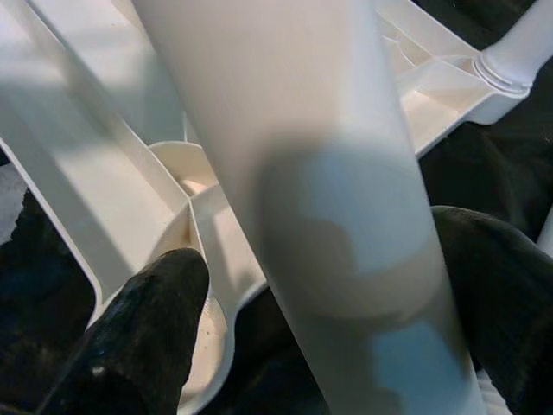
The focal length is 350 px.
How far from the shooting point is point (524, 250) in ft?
0.22

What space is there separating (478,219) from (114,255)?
0.455 feet

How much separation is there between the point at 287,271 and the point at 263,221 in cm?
1.1

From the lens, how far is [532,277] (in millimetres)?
62

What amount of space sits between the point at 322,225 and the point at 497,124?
0.29 metres

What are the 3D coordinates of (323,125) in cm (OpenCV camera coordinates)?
(0.8, -1.3, 6.1)

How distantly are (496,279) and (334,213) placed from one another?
0.112 feet

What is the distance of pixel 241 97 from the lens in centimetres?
6.2

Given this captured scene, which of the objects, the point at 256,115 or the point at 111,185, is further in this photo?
the point at 111,185

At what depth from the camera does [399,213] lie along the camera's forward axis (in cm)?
6.3

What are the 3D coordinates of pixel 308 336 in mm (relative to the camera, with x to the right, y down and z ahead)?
(7, 29, 74)

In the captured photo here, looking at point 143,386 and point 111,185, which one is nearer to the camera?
point 143,386

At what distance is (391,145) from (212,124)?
0.110 feet

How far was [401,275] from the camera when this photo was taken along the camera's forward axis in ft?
0.21

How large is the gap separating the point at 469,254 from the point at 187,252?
7.1 centimetres

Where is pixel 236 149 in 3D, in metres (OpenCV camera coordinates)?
(-0.007, -0.010, 0.065)

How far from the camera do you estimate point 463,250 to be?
76 millimetres

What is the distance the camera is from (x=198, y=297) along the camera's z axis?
0.09 meters

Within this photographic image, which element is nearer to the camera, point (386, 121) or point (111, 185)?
point (386, 121)

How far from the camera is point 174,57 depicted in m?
0.06

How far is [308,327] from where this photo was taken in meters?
0.07
